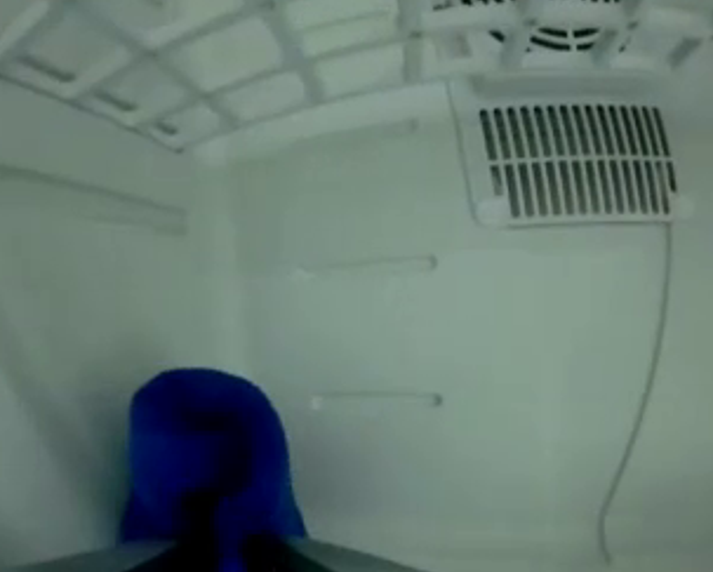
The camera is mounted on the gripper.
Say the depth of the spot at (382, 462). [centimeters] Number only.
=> 16.0
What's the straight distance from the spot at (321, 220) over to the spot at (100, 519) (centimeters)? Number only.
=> 15.0
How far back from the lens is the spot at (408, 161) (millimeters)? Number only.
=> 163
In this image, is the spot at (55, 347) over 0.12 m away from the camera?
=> no
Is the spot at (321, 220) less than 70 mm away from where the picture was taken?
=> no
